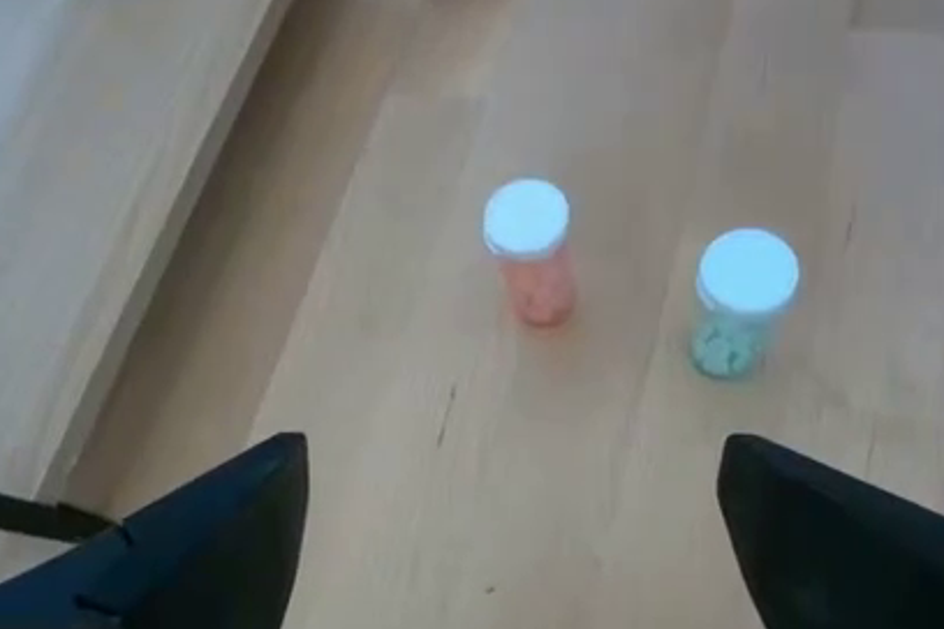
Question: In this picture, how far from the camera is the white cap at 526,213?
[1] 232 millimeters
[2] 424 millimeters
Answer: 1

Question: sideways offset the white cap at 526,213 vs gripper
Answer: right 15 millimeters

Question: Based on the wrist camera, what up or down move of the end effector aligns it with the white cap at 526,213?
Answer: up 16 millimeters

